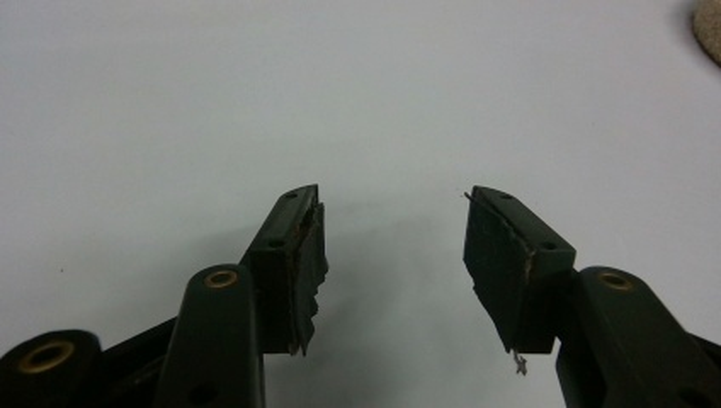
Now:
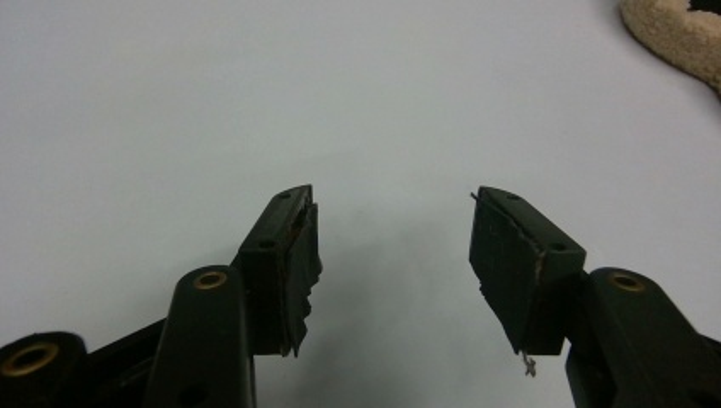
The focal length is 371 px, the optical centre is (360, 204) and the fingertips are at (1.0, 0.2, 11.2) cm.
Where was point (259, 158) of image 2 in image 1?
[266, 141]
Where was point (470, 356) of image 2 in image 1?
[464, 349]
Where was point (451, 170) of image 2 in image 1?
[459, 162]
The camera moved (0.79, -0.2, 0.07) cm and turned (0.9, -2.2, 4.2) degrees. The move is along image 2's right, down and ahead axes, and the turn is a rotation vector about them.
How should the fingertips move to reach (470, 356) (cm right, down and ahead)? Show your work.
Same point in image 1: (464, 349)
Lens distortion: small
With the camera's turn undone = (464, 349) rotated by (-0.9, 2.2, -4.2) degrees = (491, 349)
Disparity in x = 491 - 470 = 21 px
Pixels from centre = 491 - 360 = 131 px
Depth = (focal length * move right - pixels from centre * move ahead) / disparity = (371 * 0.79 - 131 * 0.07) / 21 = (293.09 - 9.17) / 21 = 283.92 / 21 = 13.5 cm
Right of the camera = (x - centre x) * depth / focal length = (470 - 360) * 13.5 / 371 = 4.0 cm
Down from the camera = (y - centre y) * depth / focal length = (356 - 204) * 13.5 / 371 = 5.5 cm
From the fingertips = (right, down, depth) - fingertips = (4.0, 5.5, 13.5) - (1.0, 0.2, 11.2) = (3.0, 5.3, 2.3) cm
Between the fingers? no
